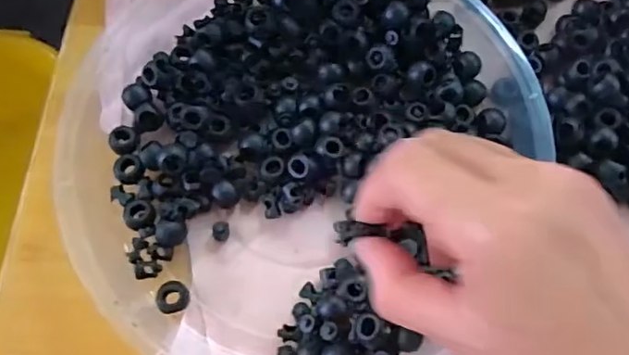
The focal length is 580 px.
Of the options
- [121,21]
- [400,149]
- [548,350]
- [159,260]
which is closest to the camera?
[548,350]

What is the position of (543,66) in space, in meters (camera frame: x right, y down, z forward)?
(0.130, -0.063, 0.325)

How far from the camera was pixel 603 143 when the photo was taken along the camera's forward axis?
0.291 metres

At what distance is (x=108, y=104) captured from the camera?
328 millimetres

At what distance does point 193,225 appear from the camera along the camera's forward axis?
0.306 m

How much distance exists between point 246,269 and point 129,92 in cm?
11.2

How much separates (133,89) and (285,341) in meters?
0.152

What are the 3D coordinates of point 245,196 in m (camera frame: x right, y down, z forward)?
(-0.036, 0.009, 0.306)

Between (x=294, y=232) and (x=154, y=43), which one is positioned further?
(x=154, y=43)

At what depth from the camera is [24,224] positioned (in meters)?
0.314

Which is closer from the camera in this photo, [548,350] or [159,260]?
[548,350]

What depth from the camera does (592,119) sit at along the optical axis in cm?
30.1

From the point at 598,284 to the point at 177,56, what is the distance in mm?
242

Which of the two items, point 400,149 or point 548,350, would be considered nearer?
point 548,350

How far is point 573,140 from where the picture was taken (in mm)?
297

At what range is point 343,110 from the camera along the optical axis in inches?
12.37

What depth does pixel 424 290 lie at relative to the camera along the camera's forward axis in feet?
0.671

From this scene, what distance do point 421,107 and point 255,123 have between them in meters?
0.090

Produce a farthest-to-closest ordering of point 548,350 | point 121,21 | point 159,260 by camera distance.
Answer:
1. point 121,21
2. point 159,260
3. point 548,350

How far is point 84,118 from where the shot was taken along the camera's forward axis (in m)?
0.292

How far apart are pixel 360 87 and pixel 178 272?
136mm

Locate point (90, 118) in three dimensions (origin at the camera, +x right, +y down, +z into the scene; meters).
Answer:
(-0.112, -0.030, 0.295)

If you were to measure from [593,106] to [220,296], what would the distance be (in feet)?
0.711
